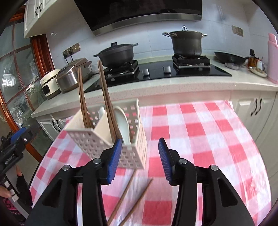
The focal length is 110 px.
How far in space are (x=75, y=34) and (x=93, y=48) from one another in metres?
0.307

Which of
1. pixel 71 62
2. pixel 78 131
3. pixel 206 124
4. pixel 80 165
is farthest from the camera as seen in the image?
pixel 71 62

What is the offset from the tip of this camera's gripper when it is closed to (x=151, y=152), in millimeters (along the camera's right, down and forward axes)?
(30, 64, 142)

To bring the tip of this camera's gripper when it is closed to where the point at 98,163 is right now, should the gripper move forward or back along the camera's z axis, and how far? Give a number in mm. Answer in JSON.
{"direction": "back", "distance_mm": 55}

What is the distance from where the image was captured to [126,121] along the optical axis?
220 millimetres

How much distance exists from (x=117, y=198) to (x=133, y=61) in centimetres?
71.0

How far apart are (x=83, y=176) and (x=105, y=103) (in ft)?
0.580

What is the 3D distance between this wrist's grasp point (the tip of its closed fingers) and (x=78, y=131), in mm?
120

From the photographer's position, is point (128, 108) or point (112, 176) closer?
point (112, 176)

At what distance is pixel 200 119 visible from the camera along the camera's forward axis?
0.325 metres

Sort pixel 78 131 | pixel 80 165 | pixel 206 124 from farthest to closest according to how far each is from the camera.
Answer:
pixel 206 124 → pixel 80 165 → pixel 78 131

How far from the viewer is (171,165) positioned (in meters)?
0.074

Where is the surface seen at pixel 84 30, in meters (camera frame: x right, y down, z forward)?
(-0.531, -0.815, 0.693)

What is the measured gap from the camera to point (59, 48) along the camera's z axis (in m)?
0.793

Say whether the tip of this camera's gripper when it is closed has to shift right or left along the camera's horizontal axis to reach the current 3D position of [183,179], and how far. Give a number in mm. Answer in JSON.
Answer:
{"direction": "right", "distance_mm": 28}

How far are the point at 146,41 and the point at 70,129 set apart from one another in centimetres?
89.6

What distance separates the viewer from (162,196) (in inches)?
6.75

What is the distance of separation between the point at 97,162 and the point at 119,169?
0.656ft

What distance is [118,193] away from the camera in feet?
0.635

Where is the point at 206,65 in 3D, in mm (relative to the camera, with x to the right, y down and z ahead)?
(388, -286, 488)

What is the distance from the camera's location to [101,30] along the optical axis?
2.113 feet

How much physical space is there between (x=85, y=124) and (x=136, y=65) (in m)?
0.545

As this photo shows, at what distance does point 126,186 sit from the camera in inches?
8.00

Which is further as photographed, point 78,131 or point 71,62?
point 71,62

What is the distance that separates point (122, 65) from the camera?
59.6 cm

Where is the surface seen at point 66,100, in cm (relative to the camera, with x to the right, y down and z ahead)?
(-44.8, -8.8, 53.7)

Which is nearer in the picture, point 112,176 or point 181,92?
point 112,176
